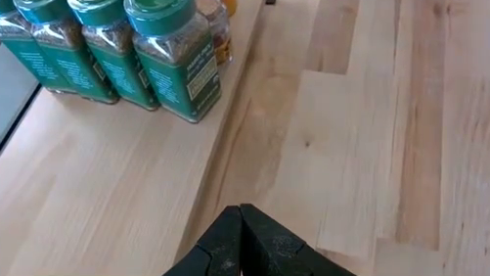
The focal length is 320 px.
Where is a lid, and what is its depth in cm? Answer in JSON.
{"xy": [159, 5], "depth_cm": 18.7}
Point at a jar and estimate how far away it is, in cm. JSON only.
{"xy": [172, 42], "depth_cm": 19.9}
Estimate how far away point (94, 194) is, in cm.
25.9
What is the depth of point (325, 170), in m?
0.282
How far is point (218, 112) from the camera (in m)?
0.275
